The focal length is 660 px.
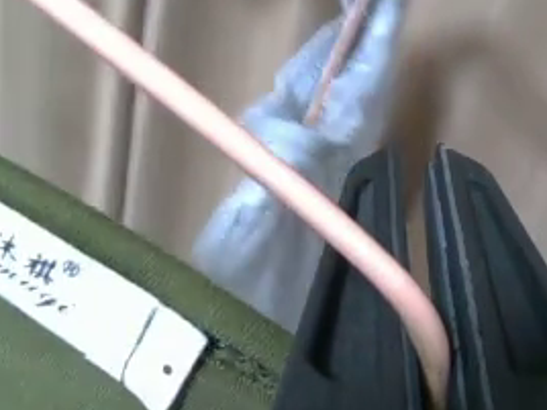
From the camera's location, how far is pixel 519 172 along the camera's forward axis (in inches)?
25.79

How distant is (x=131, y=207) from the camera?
97.5 cm

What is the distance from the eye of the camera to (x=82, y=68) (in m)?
0.847

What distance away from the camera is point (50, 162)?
961 mm
